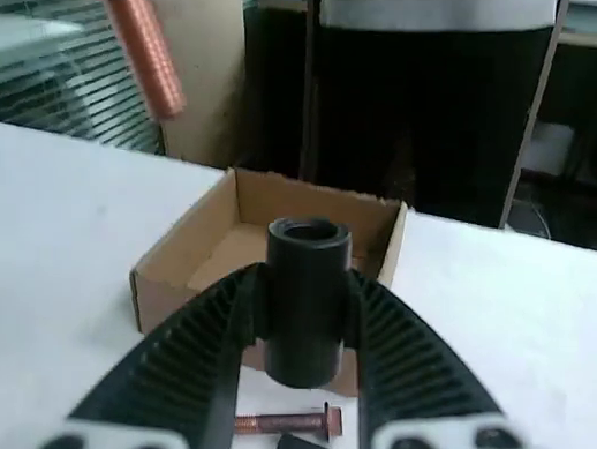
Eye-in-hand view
lens-to-box at (174, 267) distance - 38 centimetres.
depth order pixel (499, 5) vs pixel (530, 191) - farther - Pixel (530, 191).
range offset pixel (568, 147) behind pixel (52, 240) - 159 centimetres.
